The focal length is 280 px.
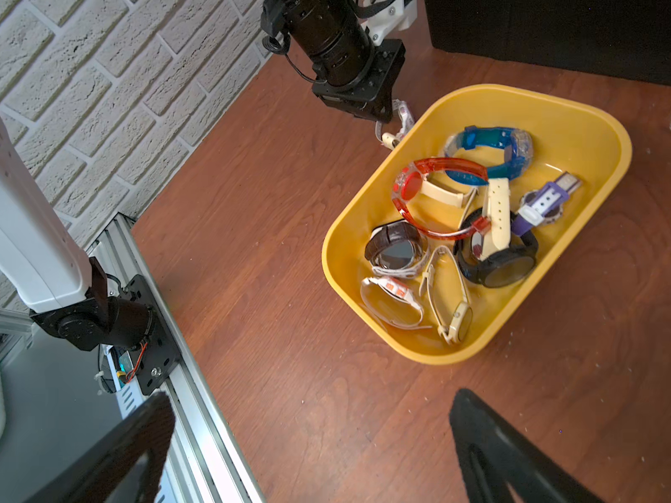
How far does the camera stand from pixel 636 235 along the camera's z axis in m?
0.253

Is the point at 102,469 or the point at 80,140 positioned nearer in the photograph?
the point at 102,469

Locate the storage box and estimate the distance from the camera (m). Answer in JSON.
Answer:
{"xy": [532, 98], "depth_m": 0.265}

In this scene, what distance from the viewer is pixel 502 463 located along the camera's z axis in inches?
3.03

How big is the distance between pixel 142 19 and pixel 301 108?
1.060ft

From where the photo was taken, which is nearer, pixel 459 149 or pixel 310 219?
pixel 459 149

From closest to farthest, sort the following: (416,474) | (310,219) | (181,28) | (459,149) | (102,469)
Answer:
(102,469)
(416,474)
(459,149)
(310,219)
(181,28)

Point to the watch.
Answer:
(400,116)

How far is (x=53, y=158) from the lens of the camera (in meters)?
0.473

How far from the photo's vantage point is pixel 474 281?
0.269 meters

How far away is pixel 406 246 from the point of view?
0.279 m

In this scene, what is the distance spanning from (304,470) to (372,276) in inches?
7.60

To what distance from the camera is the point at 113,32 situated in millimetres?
456

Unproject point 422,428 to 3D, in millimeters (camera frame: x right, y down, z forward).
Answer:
(75, 146, 257)

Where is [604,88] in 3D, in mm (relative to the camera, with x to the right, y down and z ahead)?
(274, -156, 307)

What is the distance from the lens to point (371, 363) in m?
0.292

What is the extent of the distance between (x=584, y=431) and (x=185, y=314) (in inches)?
17.78

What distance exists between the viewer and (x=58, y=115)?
0.452 meters

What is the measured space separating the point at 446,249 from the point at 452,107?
0.140m
